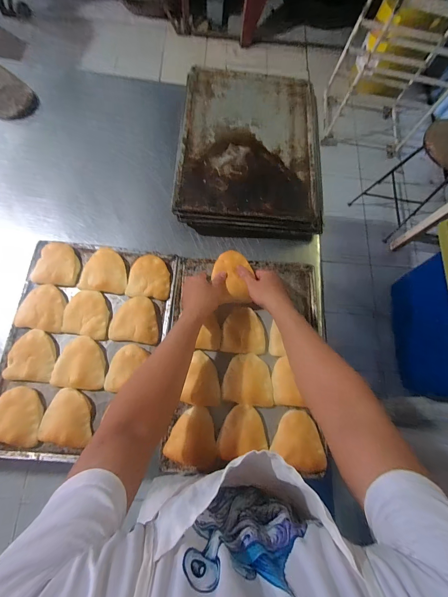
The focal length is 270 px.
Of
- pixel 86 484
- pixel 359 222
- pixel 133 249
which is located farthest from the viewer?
pixel 359 222

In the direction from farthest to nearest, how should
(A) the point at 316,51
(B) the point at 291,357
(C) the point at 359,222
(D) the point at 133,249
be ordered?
1. (A) the point at 316,51
2. (C) the point at 359,222
3. (D) the point at 133,249
4. (B) the point at 291,357

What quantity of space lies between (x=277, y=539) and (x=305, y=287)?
48.9cm

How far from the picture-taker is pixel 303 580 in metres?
0.206

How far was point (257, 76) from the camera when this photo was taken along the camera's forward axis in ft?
2.517

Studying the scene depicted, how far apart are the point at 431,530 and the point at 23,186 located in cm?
94.9

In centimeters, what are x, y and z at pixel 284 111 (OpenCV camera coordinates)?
(16.0, -49.4, 72.1)

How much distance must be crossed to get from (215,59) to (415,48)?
1.290m

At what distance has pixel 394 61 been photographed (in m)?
1.704

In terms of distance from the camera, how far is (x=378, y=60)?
173.9 cm

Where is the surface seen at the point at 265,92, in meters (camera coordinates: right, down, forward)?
(0.112, -0.563, 0.745)

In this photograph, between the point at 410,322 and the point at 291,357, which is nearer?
the point at 291,357

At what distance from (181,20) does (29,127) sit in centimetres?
201.2

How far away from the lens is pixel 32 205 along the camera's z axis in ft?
2.226

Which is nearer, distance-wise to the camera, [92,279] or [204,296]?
[204,296]

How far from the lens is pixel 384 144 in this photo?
1.798 meters

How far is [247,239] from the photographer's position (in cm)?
69.2

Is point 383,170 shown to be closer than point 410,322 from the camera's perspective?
No

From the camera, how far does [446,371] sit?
1081 millimetres

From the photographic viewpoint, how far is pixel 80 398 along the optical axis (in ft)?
1.771

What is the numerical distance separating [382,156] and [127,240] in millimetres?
1858

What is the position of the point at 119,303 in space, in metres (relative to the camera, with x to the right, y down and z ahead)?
(-0.235, 0.011, 0.614)

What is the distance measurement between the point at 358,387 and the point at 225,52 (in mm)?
2592
